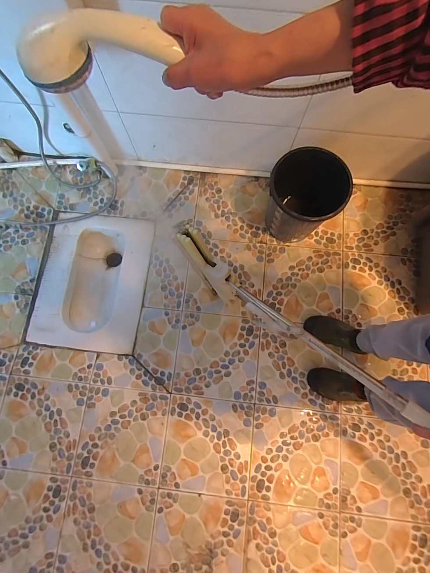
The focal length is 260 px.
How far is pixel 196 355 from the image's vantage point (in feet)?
3.103

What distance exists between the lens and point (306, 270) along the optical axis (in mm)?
1001

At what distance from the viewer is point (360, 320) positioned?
3.150 ft

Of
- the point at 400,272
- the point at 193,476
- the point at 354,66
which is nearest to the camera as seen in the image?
the point at 354,66

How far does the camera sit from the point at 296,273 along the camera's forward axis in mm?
999

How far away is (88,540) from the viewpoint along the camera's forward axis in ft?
2.682

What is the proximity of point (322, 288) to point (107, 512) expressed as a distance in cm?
106.0

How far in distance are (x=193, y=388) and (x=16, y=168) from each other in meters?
1.184

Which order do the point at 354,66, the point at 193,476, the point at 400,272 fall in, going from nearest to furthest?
the point at 354,66 → the point at 193,476 → the point at 400,272

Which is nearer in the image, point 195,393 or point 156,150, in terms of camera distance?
point 195,393

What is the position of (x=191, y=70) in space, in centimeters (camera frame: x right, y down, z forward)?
(-2.4, -21.8, 26.1)

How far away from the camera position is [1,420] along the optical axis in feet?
2.948

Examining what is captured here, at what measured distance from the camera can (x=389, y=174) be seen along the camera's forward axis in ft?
3.308

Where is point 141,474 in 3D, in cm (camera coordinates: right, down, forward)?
(-24.5, 62.9, 86.1)

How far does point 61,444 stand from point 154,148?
113.3cm

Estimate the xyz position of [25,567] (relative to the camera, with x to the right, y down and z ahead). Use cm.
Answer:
(-58.0, 86.2, 79.0)

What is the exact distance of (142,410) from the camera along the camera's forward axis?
911mm

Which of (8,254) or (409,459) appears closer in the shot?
(409,459)

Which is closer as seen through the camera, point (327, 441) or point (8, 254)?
point (327, 441)

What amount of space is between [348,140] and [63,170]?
3.725 ft

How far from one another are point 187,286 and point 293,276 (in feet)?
1.355

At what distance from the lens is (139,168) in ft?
3.660

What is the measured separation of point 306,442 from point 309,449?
0.027 metres
